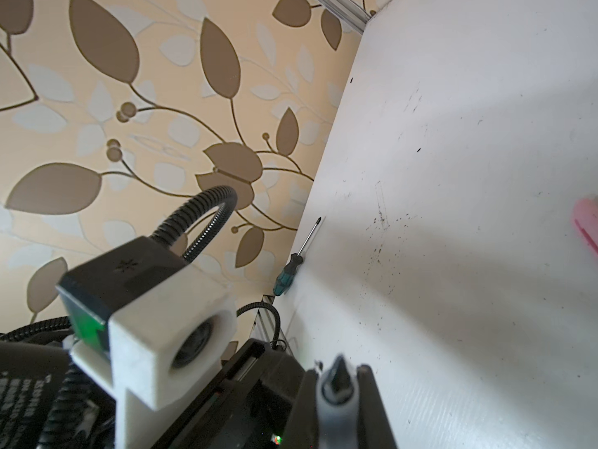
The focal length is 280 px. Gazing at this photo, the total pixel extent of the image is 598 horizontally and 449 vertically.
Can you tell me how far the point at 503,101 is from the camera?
0.826 feet

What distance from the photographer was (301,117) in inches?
28.91

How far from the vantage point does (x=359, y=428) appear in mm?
66

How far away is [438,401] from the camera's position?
230mm

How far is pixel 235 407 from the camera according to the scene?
5.38 inches

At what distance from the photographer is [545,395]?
0.530ft

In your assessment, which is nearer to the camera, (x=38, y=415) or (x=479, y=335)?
(x=38, y=415)

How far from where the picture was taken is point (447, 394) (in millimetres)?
224

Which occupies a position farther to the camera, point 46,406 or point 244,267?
point 244,267

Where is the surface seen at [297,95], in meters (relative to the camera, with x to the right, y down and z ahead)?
(0.003, -0.312, 0.723)

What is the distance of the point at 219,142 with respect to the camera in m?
0.688

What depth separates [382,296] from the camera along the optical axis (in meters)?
0.337

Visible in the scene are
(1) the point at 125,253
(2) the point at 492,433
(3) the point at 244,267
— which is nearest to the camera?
(1) the point at 125,253

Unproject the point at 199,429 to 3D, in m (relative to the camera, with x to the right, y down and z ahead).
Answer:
(-0.044, 0.087, 0.132)

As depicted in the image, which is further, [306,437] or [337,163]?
[337,163]

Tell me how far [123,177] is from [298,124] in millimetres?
410

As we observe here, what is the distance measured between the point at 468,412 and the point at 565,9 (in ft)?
1.110

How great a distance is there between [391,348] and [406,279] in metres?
0.075

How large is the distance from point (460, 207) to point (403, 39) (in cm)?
36.7

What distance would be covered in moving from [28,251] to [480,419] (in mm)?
797

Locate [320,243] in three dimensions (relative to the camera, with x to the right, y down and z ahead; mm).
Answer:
(47, 35, 547)

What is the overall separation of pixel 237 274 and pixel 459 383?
23.99 inches

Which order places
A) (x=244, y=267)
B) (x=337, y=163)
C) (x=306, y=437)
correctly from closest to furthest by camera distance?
(x=306, y=437)
(x=337, y=163)
(x=244, y=267)
